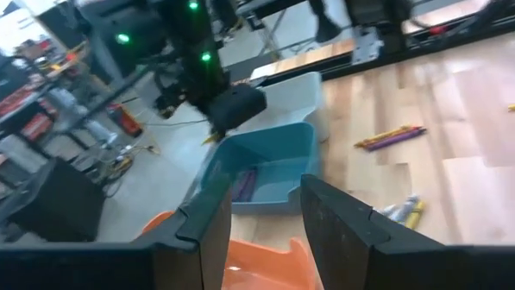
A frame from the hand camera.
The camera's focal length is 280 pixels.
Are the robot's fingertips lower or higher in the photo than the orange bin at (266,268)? higher
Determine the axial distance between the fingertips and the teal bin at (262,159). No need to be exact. 0.41 meters
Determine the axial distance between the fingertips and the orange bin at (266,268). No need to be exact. 0.19 meters
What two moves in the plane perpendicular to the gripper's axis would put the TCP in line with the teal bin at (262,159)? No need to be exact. right 0.03 meters / down 0.17 meters
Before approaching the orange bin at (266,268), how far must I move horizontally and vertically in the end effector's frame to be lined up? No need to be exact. right 0.02 meters / down 0.24 meters
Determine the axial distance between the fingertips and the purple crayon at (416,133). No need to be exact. 0.31 meters
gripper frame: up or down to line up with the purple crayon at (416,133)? down
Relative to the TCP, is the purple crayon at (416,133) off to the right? yep
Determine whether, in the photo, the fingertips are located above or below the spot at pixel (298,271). above
